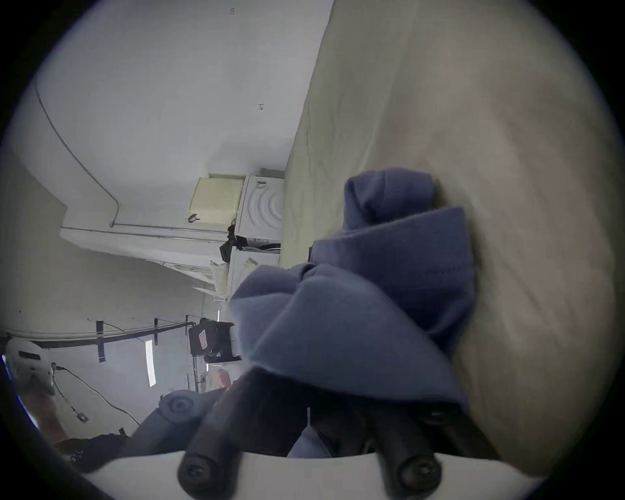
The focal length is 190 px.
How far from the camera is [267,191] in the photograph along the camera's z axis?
1395 millimetres

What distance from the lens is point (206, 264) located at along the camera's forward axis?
2.32m

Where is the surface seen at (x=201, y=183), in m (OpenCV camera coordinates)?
(-1.027, -0.617, 1.447)

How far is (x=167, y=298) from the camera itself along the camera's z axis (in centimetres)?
450.6

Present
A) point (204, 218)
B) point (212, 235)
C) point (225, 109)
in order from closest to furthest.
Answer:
point (225, 109)
point (204, 218)
point (212, 235)

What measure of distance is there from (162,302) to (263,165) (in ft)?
18.20

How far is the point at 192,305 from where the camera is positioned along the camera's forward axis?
537.2 centimetres

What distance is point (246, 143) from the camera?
3.971 feet

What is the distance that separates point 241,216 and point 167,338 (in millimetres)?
5891

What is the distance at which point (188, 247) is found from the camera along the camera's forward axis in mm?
1928

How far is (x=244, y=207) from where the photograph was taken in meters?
1.31

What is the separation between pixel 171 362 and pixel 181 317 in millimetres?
1597

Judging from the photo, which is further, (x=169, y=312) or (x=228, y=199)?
(x=169, y=312)

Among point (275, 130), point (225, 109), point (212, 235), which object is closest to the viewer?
point (225, 109)

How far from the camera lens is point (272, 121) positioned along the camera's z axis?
1032 mm

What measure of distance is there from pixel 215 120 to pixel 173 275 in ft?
19.12

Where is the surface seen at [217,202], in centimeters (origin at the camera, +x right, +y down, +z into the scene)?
(-81.9, -40.9, 143.1)

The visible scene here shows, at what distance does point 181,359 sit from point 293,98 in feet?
22.28

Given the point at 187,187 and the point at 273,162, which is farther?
the point at 187,187

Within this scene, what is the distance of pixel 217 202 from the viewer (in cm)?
143.1

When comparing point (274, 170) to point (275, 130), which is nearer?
point (275, 130)

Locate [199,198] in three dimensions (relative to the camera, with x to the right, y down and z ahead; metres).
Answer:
(-0.997, -0.462, 1.400)

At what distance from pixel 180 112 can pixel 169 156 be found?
21.15 inches
